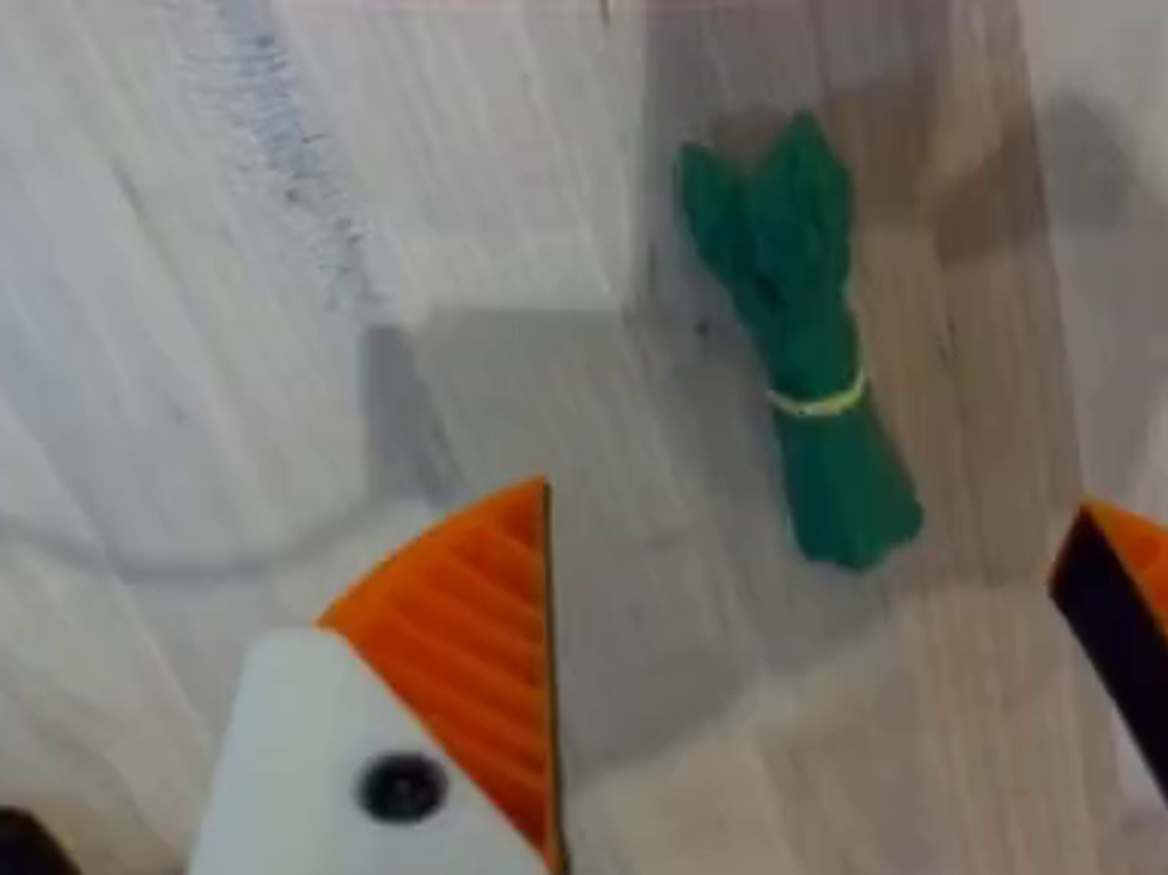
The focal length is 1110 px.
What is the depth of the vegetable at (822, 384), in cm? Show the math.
Real span ≈ 9.5 cm
Opposite edges: (755, 159), (875, 562)
Span in the image = √((875 - 755)² + (562 - 159)²) = 420 px
Distance from the camera = focal length × real span / span in the image = 1110 × 9.5 / 420 = 25.1 cm
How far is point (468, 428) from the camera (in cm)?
26.0
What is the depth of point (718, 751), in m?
0.290
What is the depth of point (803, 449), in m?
0.250
